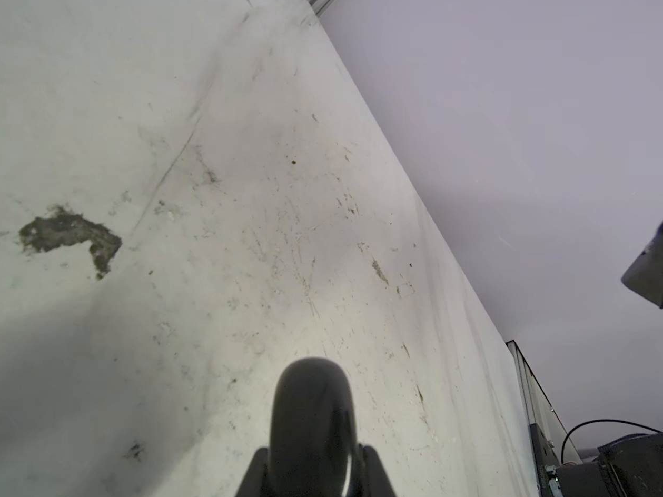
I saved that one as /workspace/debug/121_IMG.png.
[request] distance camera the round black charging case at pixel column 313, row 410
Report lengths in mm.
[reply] 77 mm
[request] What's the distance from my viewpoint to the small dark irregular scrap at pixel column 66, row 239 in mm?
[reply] 123 mm
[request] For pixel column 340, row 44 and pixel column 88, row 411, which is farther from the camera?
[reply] pixel column 340, row 44
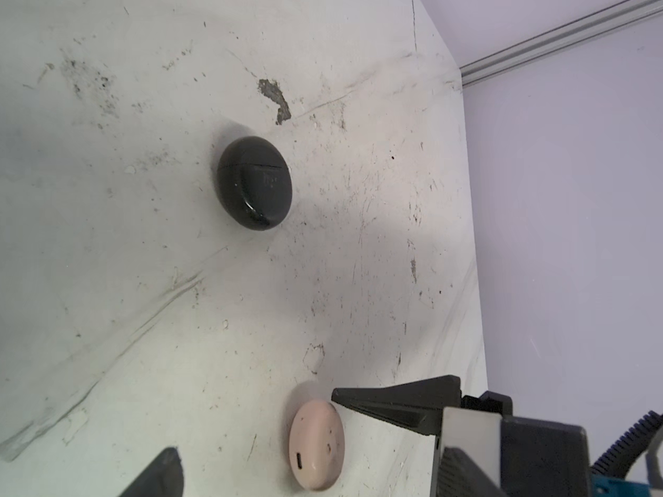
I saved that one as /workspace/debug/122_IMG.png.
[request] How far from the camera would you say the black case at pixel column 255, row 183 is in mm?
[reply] 190 mm
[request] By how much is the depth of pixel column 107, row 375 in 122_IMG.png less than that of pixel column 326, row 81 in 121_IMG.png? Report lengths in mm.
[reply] 359 mm
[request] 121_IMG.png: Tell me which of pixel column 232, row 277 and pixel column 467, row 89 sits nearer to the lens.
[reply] pixel column 232, row 277
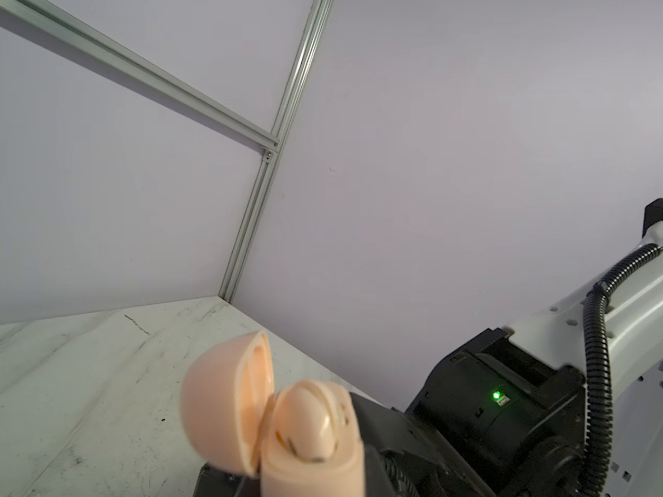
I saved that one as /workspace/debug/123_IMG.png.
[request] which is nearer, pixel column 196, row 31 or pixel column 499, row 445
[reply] pixel column 499, row 445
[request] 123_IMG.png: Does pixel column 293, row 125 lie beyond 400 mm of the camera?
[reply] yes
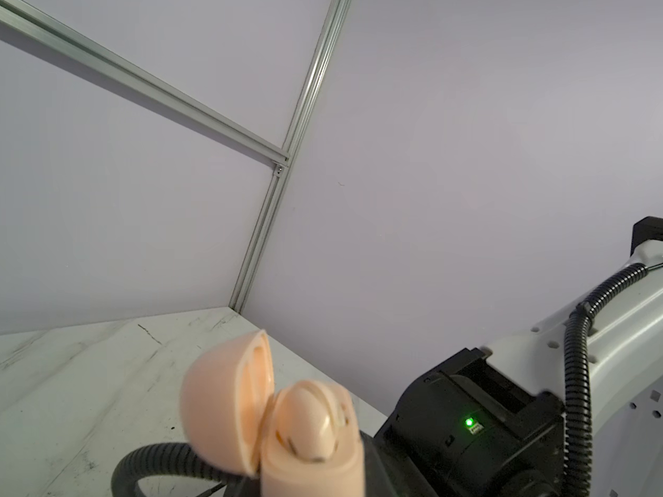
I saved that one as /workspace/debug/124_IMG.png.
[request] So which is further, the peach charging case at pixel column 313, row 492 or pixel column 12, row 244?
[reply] pixel column 12, row 244
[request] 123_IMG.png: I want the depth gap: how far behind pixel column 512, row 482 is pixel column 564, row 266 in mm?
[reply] 497 mm
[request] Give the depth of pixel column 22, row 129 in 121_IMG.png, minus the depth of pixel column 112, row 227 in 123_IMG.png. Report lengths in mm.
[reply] -475 mm
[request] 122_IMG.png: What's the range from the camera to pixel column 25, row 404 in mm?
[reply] 114 mm
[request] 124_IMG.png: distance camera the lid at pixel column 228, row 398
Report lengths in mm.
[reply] 72 mm
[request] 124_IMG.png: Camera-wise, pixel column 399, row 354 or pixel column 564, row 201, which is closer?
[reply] pixel column 564, row 201
